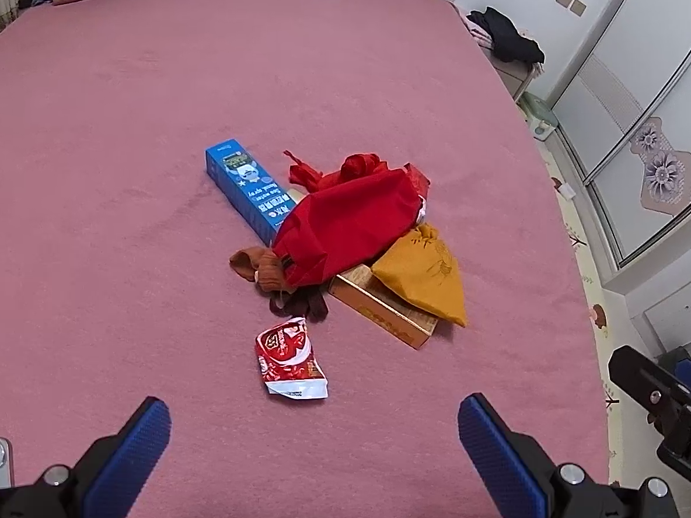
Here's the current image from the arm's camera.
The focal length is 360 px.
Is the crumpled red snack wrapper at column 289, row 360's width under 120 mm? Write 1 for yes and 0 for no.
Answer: 1
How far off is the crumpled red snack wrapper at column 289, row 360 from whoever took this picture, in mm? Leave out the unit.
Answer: 331
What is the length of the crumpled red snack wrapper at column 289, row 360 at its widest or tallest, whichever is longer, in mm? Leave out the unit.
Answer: 77
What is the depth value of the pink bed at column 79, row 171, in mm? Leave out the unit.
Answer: 423
